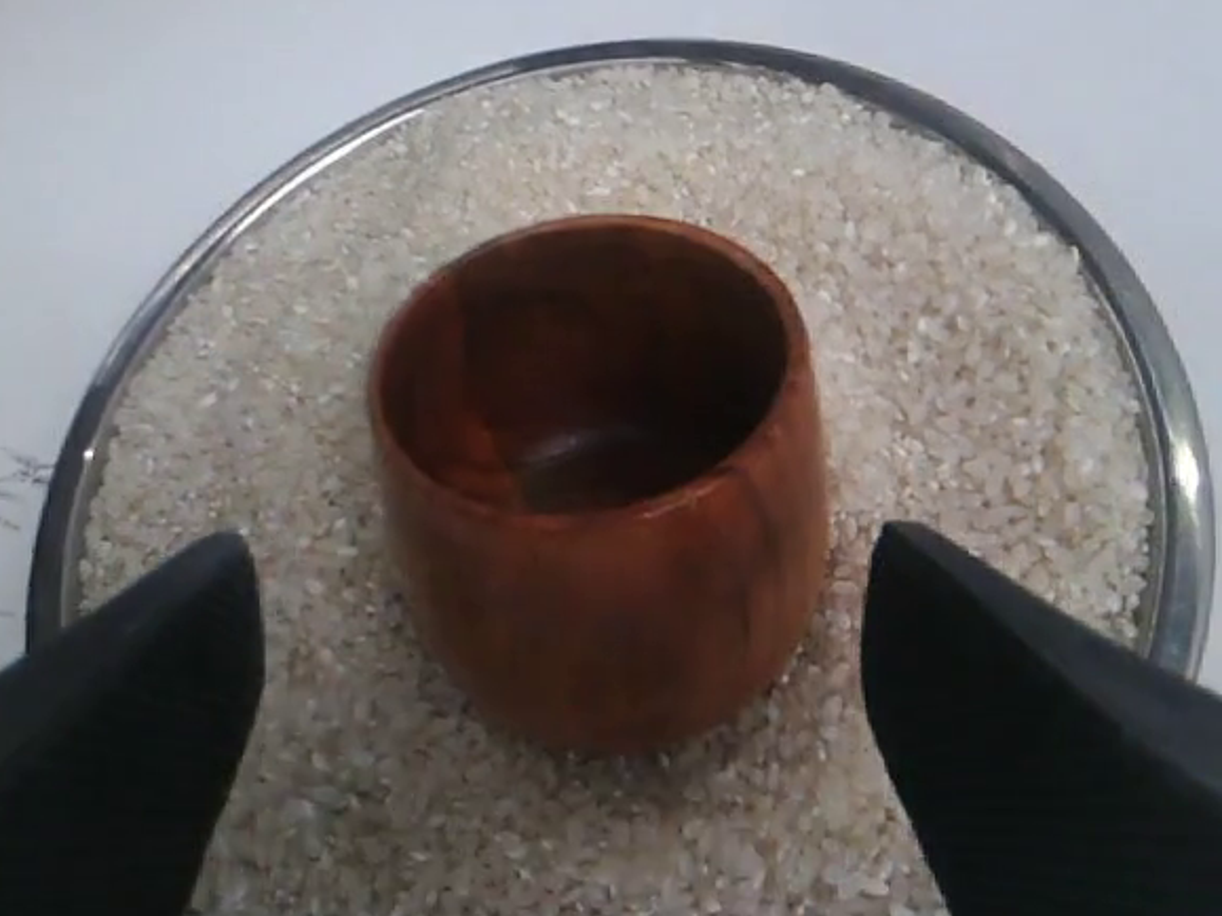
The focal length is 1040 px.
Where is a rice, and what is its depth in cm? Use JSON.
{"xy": [980, 397], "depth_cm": 20.2}
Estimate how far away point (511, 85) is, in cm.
26.9
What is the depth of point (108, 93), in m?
0.363
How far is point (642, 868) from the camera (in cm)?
17.2
